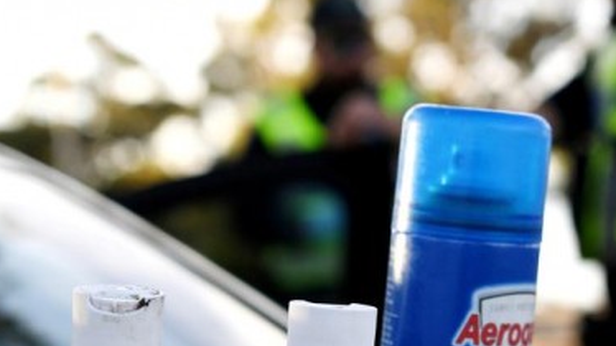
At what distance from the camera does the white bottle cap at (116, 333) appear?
675 mm
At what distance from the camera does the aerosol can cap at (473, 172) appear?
751 mm
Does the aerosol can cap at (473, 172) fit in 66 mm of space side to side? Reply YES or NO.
YES
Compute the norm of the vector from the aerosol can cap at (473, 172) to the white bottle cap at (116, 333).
147 mm
